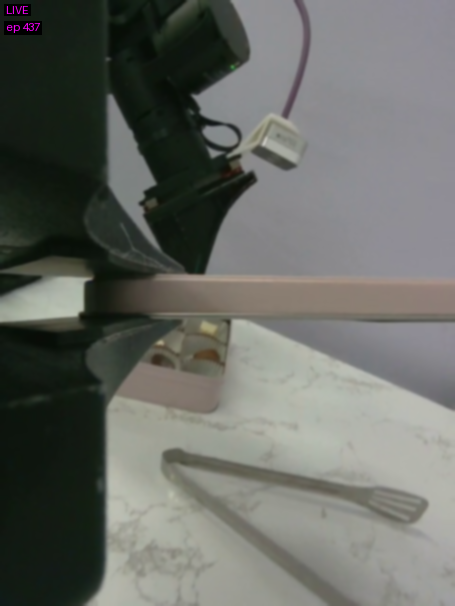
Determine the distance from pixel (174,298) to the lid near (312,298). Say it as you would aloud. Four centimetres.
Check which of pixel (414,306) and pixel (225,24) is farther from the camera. Pixel (225,24).
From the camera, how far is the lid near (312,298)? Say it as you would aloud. Eleven centimetres.
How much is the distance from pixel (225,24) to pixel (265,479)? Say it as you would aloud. Forty-one centimetres.
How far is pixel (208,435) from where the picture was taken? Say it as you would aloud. Forty-three centimetres.
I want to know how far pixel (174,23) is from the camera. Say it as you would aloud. Twenty-seven centimetres.
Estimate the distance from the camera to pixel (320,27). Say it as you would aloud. Fifty-two centimetres.
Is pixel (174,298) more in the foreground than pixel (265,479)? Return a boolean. True
